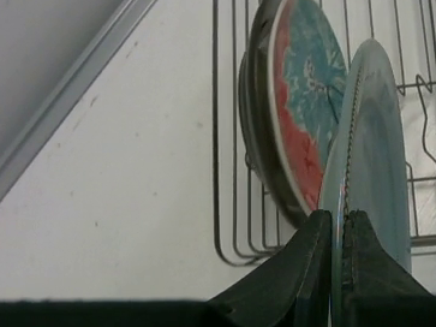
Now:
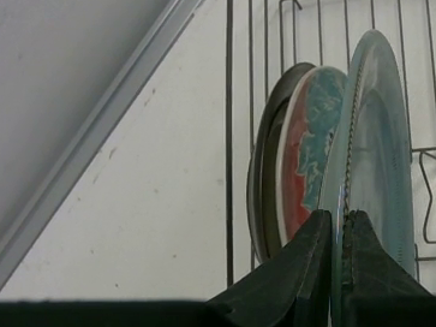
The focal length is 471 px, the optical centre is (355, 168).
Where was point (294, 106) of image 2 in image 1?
[282, 12]
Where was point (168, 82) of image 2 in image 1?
[150, 35]
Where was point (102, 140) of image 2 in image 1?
[83, 90]
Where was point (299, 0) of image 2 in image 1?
out of view
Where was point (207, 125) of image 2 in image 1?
[188, 74]
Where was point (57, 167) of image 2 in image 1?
[35, 118]
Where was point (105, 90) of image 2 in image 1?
[86, 46]
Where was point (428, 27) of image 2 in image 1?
out of view
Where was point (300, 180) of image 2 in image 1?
[285, 85]
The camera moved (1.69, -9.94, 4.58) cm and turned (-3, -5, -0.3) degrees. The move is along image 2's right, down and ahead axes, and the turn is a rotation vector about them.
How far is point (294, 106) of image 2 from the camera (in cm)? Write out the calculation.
In image 1: (282, 12)
Lens distortion: small
Corrected for the turn = (282, 12) rotated by (3, 5, 0.3) degrees = (324, -15)
Shift in y = -15 - 106 = -121 px
Pixels from centre = -15 - 168 = -183 px
Depth = (focal length * move down - pixels from centre * move ahead) / shift = (471 * (-9.94) - (-183) * 4.58) / (-121) = (-4681.74 - (-838.14)) / (-121) = -3843.6 / (-121) = 31.8 cm
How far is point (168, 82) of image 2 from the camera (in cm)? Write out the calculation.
In image 1: (150, 35)
Lens distortion: small
Corrected for the turn = (150, 35) rotated by (3, 5, 0.3) degrees = (195, 12)
Shift in y = 12 - 82 = -70 px
Pixels from centre = 12 - 168 = -156 px
Depth = (focal length * move down - pixels from centre * move ahead) / shift = (471 * (-9.94) - (-156) * 4.58) / (-70) = (-4681.74 - (-714.48)) / (-70) = -3967.26 / (-70) = 56.7 cm
